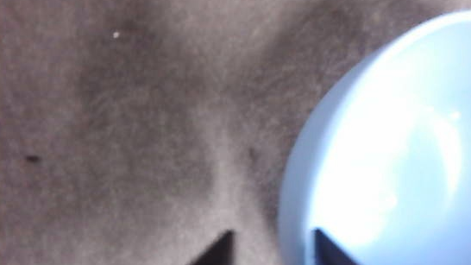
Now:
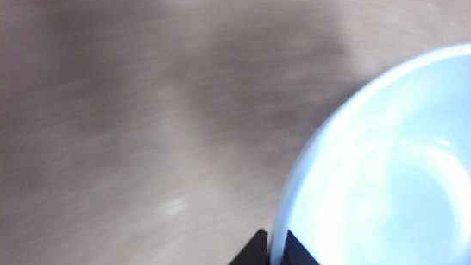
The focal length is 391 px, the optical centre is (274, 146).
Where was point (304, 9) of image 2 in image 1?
out of view
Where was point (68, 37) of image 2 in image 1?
out of view
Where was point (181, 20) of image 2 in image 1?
out of view
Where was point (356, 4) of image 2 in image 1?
out of view
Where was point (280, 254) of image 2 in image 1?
on the gripper
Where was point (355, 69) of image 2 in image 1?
out of view
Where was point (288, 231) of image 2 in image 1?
on the gripper
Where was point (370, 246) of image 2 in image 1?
out of view
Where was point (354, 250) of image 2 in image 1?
out of view
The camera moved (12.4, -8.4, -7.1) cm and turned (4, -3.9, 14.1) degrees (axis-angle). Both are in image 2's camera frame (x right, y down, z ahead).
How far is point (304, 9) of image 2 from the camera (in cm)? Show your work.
Match in image 1: out of view, so can't triangulate
Depth by eye: about 30.1 cm
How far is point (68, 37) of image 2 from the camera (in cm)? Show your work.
Match in image 1: out of view, so can't triangulate
Depth by eye: about 24.2 cm
